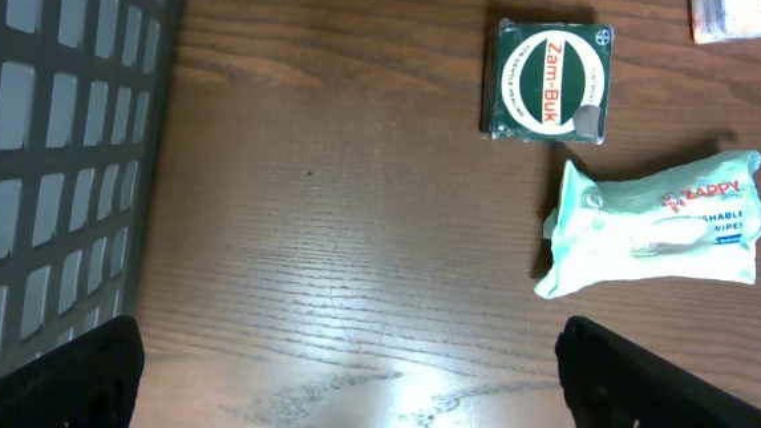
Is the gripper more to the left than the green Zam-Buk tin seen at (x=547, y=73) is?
yes
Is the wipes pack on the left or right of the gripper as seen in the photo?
Right for the wipes pack.
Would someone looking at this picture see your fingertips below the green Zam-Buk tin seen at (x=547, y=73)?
Yes.
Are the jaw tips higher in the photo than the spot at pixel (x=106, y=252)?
No.
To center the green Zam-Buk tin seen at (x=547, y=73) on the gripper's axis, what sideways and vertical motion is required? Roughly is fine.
It's 11 cm to the right and 3 cm up.
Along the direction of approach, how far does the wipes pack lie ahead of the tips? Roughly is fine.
Roughly 12 cm ahead of the tips.
